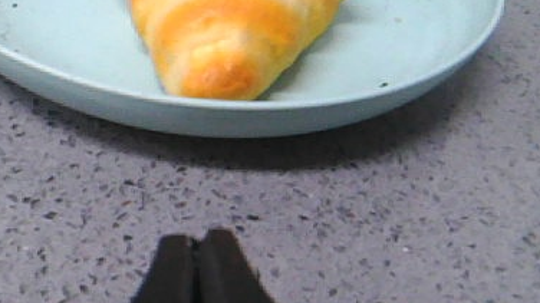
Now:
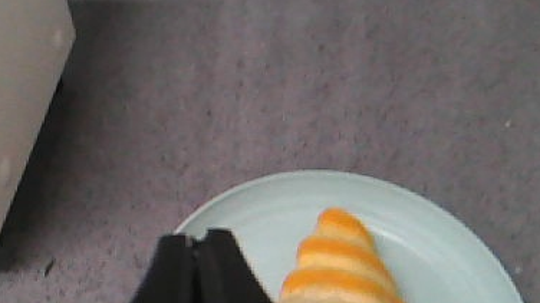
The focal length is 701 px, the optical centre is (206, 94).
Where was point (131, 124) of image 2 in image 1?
out of view
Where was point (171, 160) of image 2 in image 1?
out of view
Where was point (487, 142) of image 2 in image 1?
out of view
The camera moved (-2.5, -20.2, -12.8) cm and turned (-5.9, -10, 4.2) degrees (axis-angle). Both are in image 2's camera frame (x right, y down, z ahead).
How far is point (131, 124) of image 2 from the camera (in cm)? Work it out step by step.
Same point in image 1: out of view, so can't triangulate
Depth ≈ 51.6 cm
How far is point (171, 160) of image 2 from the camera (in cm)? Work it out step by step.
Same point in image 1: out of view, so can't triangulate
Depth ≈ 48.7 cm
